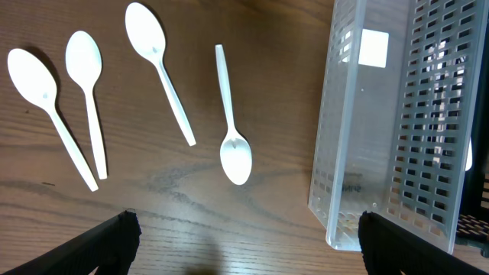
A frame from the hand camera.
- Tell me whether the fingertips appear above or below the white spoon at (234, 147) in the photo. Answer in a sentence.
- In the photo, the fingertips are below the white spoon at (234, 147).
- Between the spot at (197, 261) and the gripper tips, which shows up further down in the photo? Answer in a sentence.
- The spot at (197, 261) is further down in the photo.
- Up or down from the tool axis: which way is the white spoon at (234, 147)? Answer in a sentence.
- To aim directly at the white spoon at (234, 147), the end effector must shift, in its own frame, down.
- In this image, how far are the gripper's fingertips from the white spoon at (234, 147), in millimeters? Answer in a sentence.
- The white spoon at (234, 147) is located 207 mm from the end effector's fingertips.
